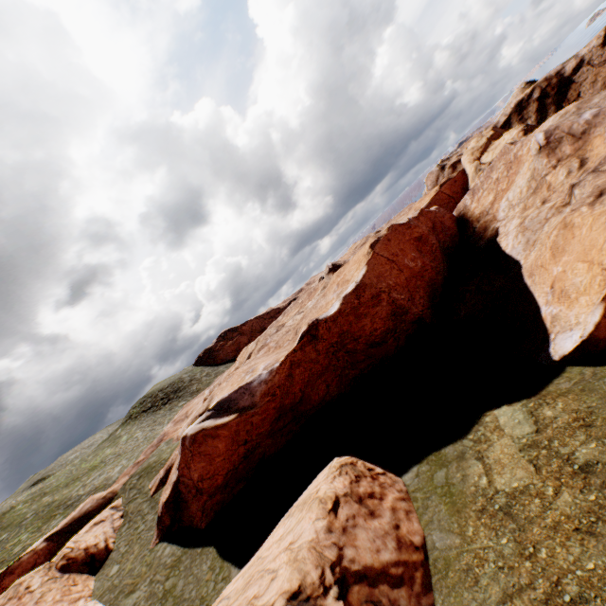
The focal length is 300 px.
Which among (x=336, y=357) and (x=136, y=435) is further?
(x=136, y=435)

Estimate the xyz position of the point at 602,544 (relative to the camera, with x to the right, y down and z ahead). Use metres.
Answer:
(8.47, 6.84, 8.56)

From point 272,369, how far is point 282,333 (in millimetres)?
10315

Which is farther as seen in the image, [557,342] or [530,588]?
[557,342]

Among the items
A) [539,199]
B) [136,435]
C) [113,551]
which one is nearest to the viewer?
[113,551]

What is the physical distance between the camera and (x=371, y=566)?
33.2 feet

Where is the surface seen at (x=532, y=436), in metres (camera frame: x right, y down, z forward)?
(9.55, 5.53, 12.60)

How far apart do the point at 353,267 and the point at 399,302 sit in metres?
5.14

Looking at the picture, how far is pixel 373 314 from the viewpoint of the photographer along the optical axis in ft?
74.9

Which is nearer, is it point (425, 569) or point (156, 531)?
point (425, 569)

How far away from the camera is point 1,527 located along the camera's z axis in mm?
38062

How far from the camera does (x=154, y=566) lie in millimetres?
18328

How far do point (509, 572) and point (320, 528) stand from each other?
604cm

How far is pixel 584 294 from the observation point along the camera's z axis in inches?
581

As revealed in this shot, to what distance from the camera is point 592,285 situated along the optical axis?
47.5 feet

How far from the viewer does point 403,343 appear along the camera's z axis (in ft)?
83.5

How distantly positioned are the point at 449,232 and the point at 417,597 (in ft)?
113

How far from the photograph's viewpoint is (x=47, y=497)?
132 ft

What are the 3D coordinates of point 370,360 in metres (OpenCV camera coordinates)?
(5.47, 4.63, 24.48)

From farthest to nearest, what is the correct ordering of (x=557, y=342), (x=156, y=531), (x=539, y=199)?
(x=539, y=199) → (x=156, y=531) → (x=557, y=342)

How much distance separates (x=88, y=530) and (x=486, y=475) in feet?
97.4

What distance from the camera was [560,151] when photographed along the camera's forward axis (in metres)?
23.6

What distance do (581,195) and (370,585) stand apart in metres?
24.0
